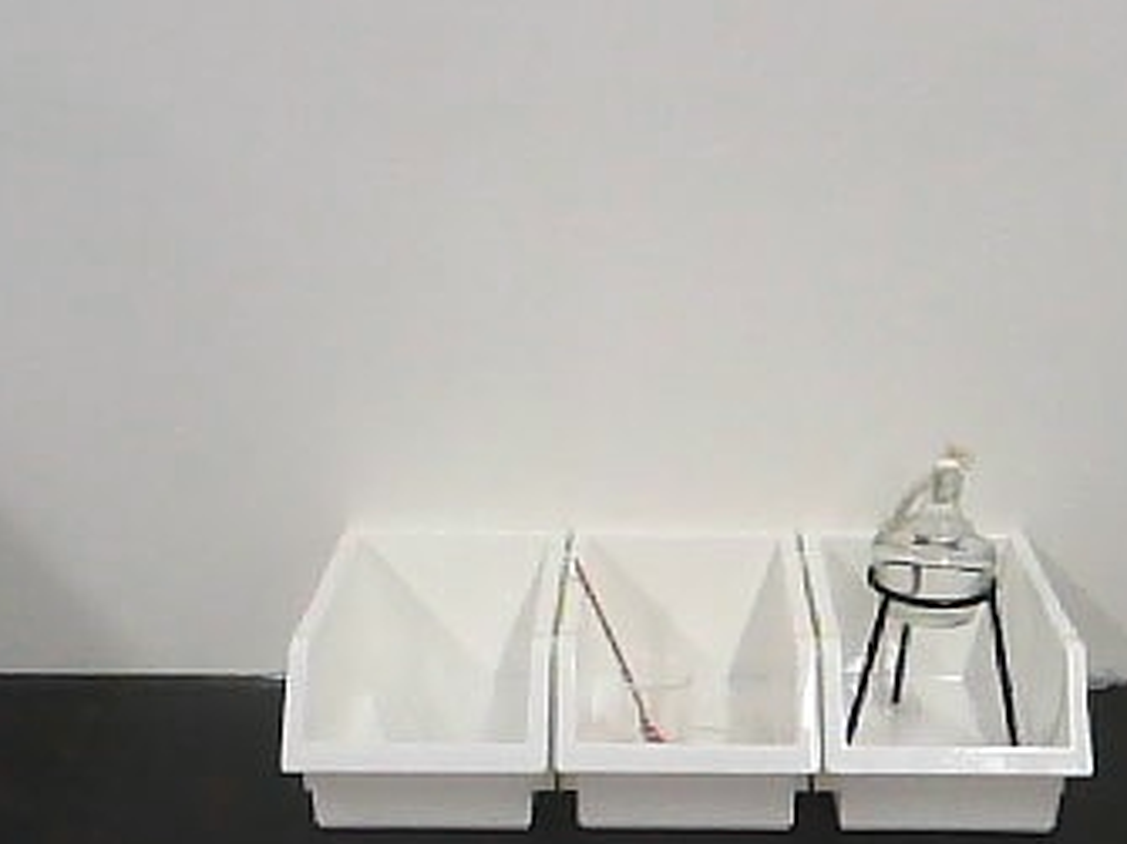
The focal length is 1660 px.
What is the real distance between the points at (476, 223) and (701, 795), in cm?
39.4
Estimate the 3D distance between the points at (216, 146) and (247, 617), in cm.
31.8
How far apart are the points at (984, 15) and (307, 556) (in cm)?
56.2
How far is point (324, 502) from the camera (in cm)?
113.4
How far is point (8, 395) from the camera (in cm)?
111.5
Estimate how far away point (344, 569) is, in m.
1.126
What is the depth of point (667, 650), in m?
1.161
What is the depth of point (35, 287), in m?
1.087
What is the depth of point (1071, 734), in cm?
96.0
